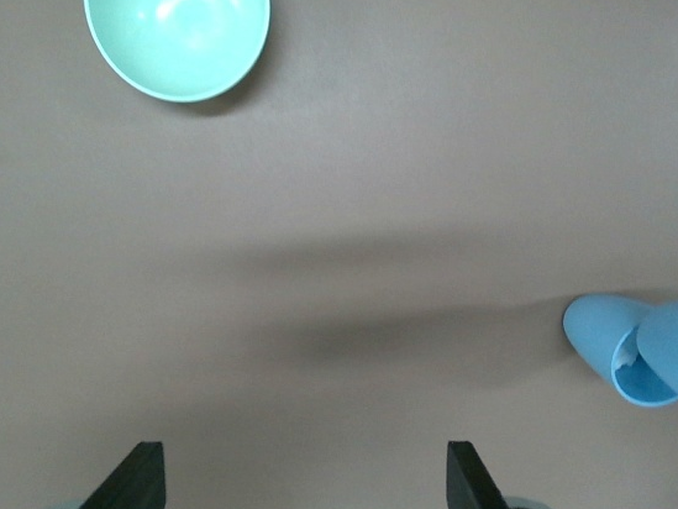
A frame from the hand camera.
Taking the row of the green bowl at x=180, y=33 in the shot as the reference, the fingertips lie below it.
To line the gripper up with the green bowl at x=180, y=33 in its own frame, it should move 11.8 cm to the left and 23.6 cm up.
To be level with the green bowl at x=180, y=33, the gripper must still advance 24.6 cm.
